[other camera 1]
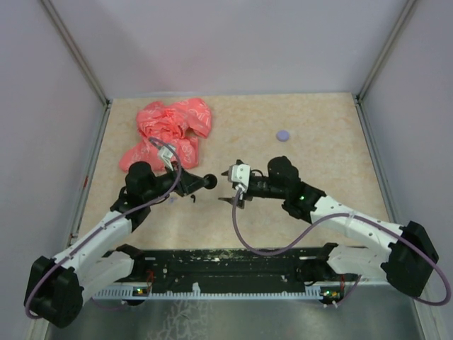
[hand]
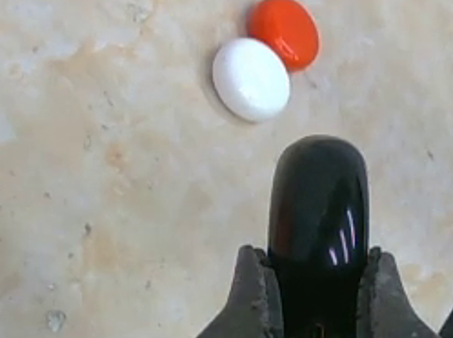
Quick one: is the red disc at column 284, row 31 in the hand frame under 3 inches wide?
yes
